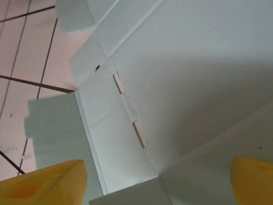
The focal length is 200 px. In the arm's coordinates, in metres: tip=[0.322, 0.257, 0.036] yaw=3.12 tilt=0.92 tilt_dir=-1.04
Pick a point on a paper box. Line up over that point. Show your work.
Paper box: pixel (204, 39)
Spot straight below the gripper: (183, 165)
Offset right in the image ≈ 0.020 m
Offset up in the image ≈ 0.072 m
Image right, in the arm's axes = (cos(yaw), sin(yaw)) = (cos(3.12), sin(3.12)) = (-1.000, 0.022)
Image up, in the arm's axes = (-sin(yaw), cos(yaw)) = (-0.022, -1.000)
Move = offset right × image right + offset up × image up = 0.020 × (-1.000, 0.022) + 0.072 × (-0.022, -1.000) = (-0.022, -0.072) m
Target = tip + move = (0.322, 0.257) + (-0.022, -0.072) = (0.300, 0.185) m
Distance to move = √((-0.022)² + (-0.072)²) = 0.075 m
Lined up before moving (within 0.02 m)? 0.075 ≥ 0.02, so no
